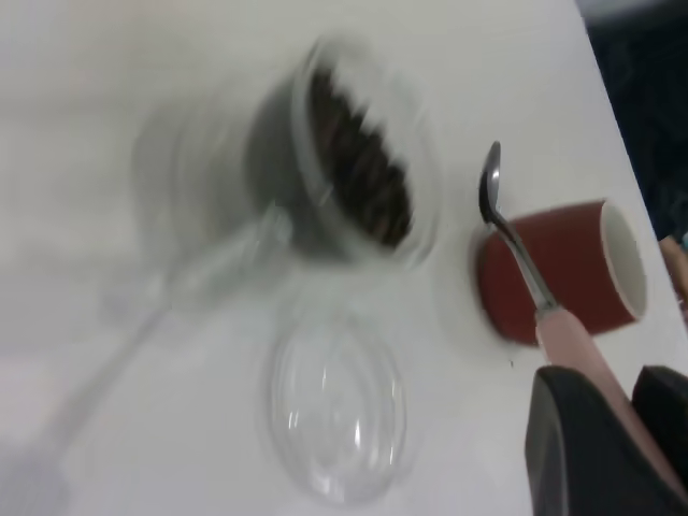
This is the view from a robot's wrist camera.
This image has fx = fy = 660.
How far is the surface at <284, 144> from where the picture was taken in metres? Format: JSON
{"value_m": 0.230}

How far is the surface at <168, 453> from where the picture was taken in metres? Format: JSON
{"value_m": 0.242}

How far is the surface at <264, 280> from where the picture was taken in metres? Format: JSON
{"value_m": 0.299}

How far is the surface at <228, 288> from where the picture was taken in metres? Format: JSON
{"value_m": 0.282}

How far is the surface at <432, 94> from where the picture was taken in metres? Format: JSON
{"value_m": 0.478}

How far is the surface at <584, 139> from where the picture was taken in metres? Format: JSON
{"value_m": 0.751}

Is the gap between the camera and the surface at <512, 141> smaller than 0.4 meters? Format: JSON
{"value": false}

